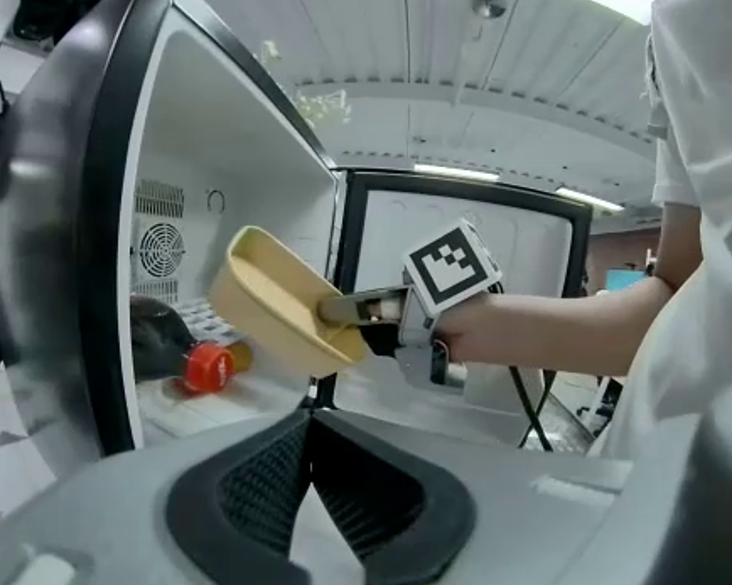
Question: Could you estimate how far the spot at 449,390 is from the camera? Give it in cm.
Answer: The spot at 449,390 sits about 25.6 centimetres away.

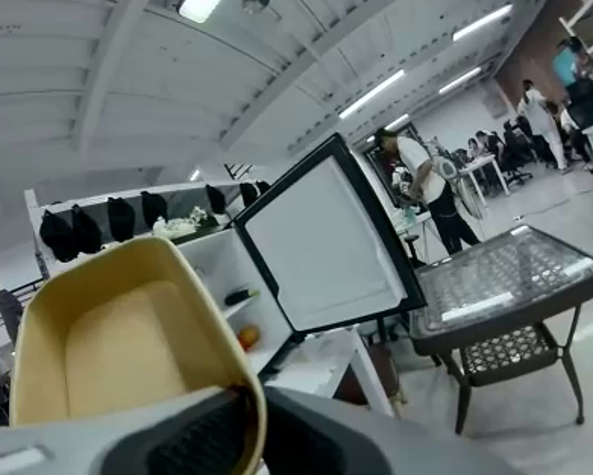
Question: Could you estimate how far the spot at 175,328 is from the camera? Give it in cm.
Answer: The spot at 175,328 sits about 12.8 centimetres away.

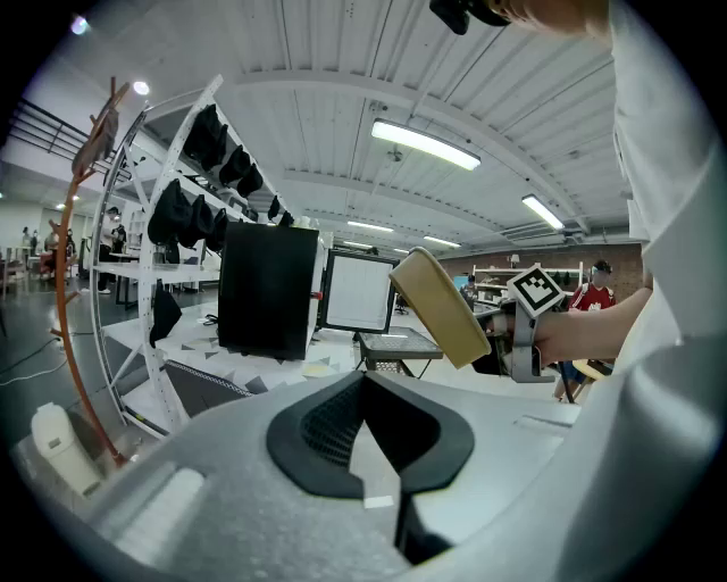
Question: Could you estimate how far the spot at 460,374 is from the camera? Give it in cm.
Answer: The spot at 460,374 sits about 231.3 centimetres away.

